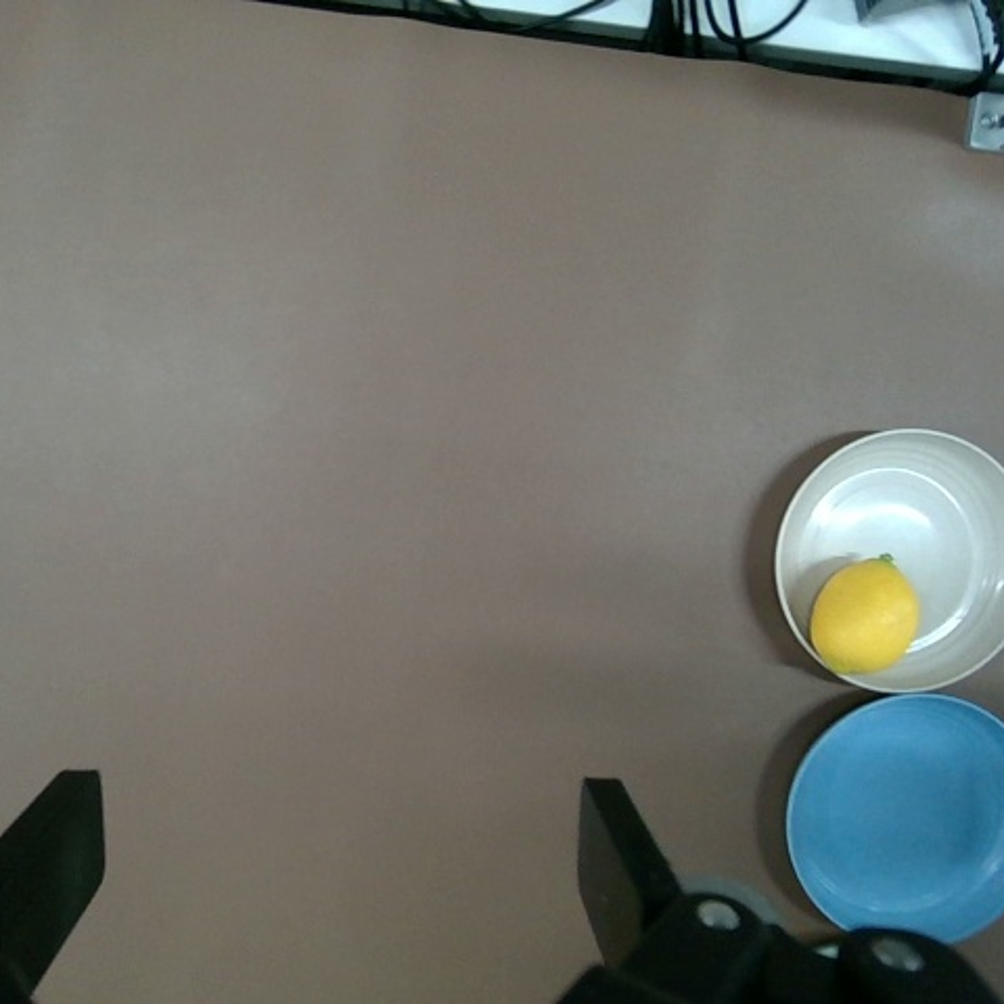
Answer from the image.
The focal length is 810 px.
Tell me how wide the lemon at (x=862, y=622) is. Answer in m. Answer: 0.077 meters
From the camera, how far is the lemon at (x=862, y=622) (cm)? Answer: 56.6 centimeters
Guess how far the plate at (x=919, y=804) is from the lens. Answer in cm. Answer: 62.2 centimeters
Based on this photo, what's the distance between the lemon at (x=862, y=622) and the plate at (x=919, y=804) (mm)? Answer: 176 millimeters
